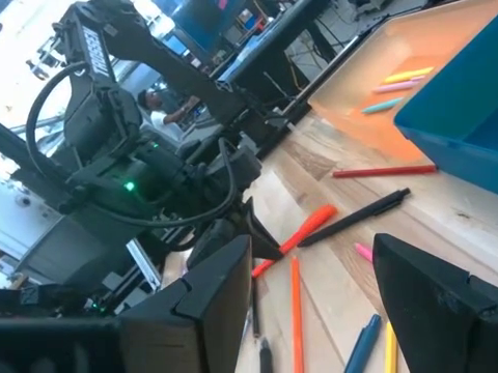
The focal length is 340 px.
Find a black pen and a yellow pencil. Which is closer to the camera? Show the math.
Black pen: pixel (388, 202), depth ~ 34.1 cm
Yellow pencil: pixel (390, 348), depth ~ 23.4 cm
Depths: 23.4 < 34.1
Closer: yellow pencil
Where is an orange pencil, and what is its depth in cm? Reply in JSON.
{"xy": [298, 356], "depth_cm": 29.0}
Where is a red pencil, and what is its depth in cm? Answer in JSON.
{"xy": [411, 170], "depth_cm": 35.3}
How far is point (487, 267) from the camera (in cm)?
22.8
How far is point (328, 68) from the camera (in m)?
0.799
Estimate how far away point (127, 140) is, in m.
0.328
